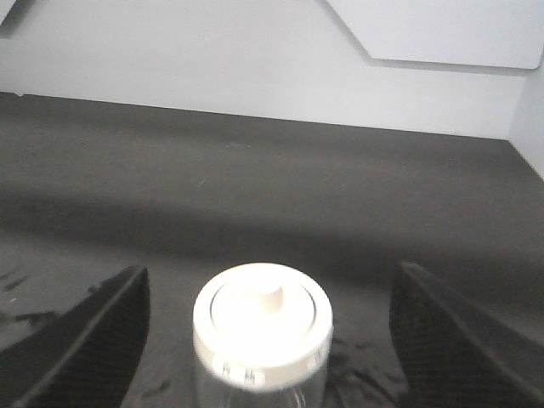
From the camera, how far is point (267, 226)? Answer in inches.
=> Approximately 18.8 in.
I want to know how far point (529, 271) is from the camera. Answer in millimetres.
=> Maybe 421 mm.
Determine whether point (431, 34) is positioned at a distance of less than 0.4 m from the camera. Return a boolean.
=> false
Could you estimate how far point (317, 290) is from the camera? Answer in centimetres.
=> 26.0 cm from the camera.
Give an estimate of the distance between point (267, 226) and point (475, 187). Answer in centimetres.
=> They're about 31.1 cm apart.
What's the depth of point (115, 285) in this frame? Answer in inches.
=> Around 4.0 in.
